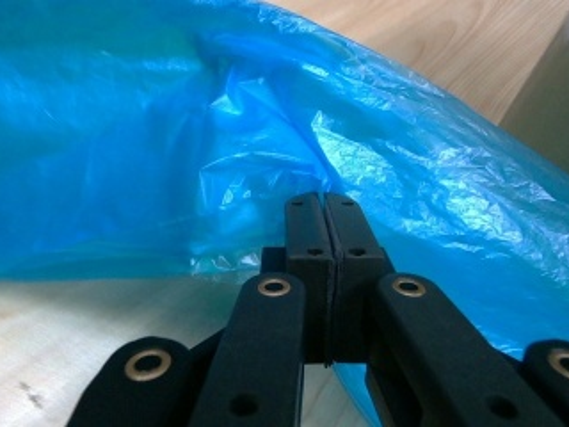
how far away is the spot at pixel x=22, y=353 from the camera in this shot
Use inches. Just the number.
5.9

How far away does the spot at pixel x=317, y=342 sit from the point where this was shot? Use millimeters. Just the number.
83

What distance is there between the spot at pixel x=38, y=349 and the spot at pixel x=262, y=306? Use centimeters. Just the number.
13.1

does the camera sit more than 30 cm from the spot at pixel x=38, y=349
no

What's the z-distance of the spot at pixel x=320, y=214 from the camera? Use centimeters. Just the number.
10.0

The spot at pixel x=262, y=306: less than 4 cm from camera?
no

